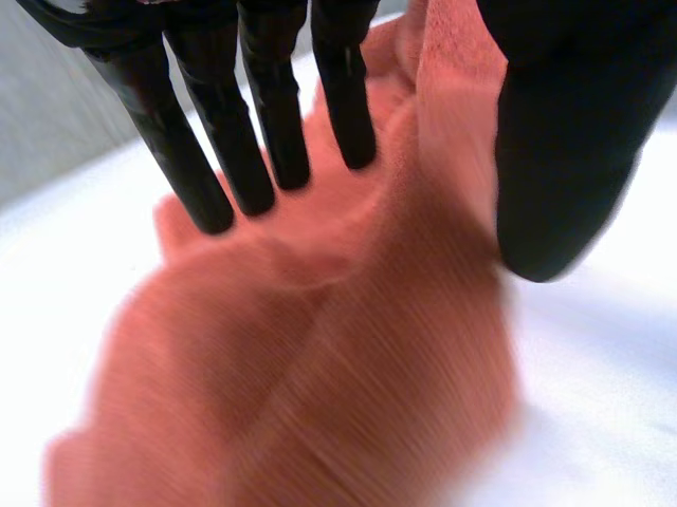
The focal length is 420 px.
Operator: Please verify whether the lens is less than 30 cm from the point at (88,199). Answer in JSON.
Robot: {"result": false}
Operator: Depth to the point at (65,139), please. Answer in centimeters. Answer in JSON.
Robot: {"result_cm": 64.8}
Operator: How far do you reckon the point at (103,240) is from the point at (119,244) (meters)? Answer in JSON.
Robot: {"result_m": 0.028}
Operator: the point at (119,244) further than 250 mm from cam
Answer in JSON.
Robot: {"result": true}
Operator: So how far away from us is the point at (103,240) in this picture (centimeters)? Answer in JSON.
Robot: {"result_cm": 51.3}
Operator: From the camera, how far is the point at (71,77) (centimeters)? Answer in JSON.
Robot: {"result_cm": 62.9}
